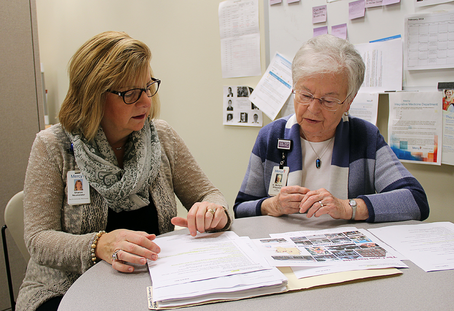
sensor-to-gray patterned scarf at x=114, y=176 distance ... 4 ft
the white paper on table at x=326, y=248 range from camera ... 3 ft
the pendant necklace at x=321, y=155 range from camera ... 4 ft
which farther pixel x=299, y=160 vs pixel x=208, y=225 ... pixel x=299, y=160
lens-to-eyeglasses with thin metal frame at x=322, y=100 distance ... 4 ft
